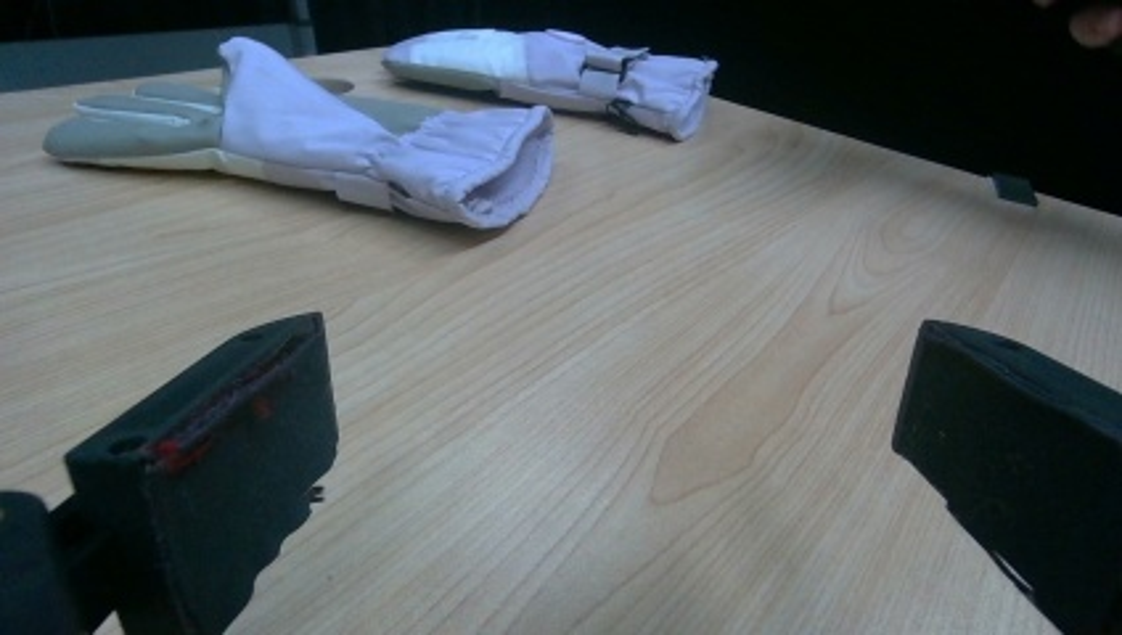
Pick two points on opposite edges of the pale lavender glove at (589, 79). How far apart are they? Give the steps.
Real span ≈ 22.9 cm
Edge pixels: (403, 42), (704, 102)
Span in pixels = √((704 − 403)² + (102 − 42)²) = 307 px
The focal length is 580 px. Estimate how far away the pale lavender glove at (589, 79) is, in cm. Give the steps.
Depth = focal length × real span / span in pixels = 580 × 22.9 / 307 = 43.3 cm
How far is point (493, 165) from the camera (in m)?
0.249
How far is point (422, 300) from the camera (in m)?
0.220
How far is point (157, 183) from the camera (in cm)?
28.1
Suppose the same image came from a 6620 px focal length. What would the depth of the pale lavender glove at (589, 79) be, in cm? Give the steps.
Depth = focal length × real span / span in pixels = 6620 × 22.9 / 307 = 493.8 cm
